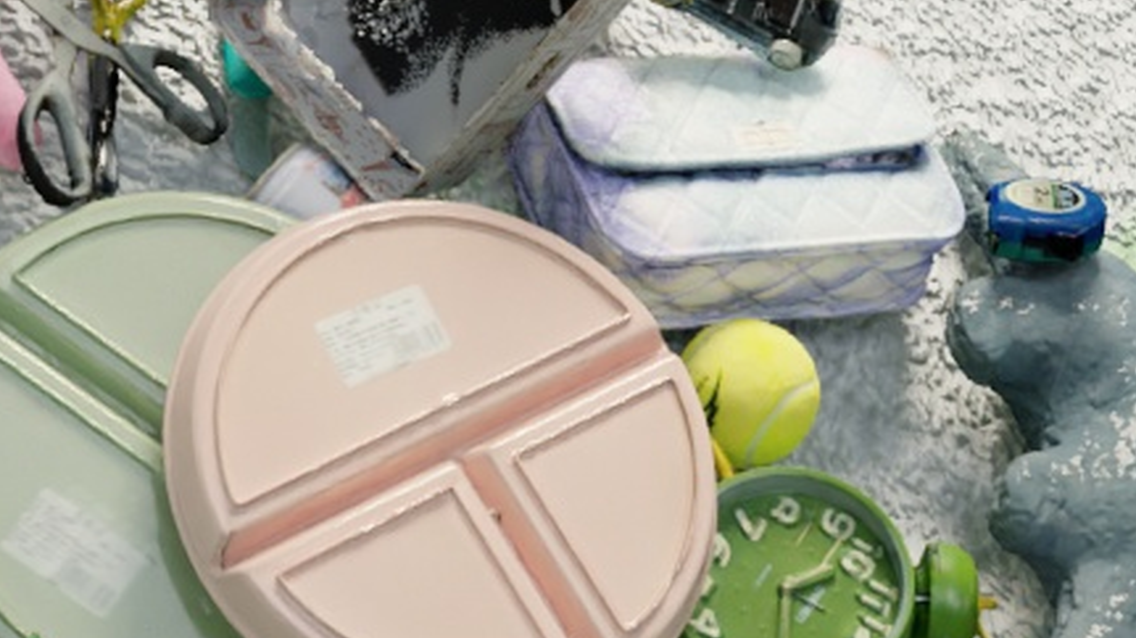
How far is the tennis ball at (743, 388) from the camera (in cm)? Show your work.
Edge pixels: (732, 320), (779, 462)
Real span ≈ 6.6 cm
Apparent span = √((779 - 732)² + (462 - 320)²) = 150 px
Focal length ≈ 2420 px
Distance from the camera = focal length × real span / apparent span = 2420 × 6.6 / 150 = 106.5 cm
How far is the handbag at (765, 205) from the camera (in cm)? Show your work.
Edge pixels: (517, 202), (955, 181)
Real span ≈ 20.0 cm
Apparent span = √((955 - 517)² + (202 - 181)²) = 439 px
Distance from the camera = focal length × real span / apparent span = 2420 × 20.0 / 439 = 110.3 cm
